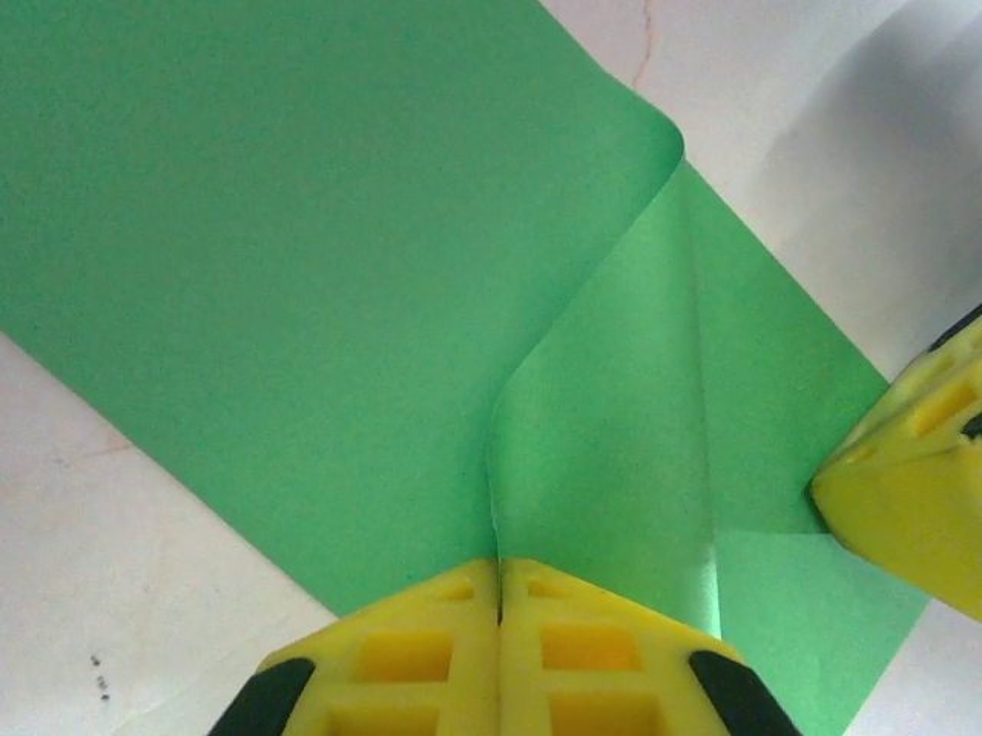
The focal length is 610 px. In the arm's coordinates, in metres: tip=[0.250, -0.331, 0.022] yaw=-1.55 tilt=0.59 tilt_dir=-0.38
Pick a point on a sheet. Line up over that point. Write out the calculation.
Sheet: at (292, 276)
Going straight down, the gripper lands at: (492, 581)
Offset right in the image ≈ -0.032 m
Offset up in the image ≈ 0.050 m
Image right, in the arm's axes = (cos(yaw), sin(yaw)) = (cos(-1.55), sin(-1.55)) = (0.021, -1.000)
Image up, in the arm's axes = (-sin(yaw), cos(yaw)) = (1.000, 0.021)
Move = offset right * image right + offset up * image up = -0.032 * (0.021, -1.000) + 0.050 * (1.000, 0.021) = (0.049, 0.033) m
Target = tip + move = (0.250, -0.331) + (0.049, 0.033) = (0.299, -0.298) m
Distance to move = sqrt(0.049^2 + 0.033^2) = 0.059 m
Lined up before the move (within 0.02 m)? 0.059 >= 0.02, so no
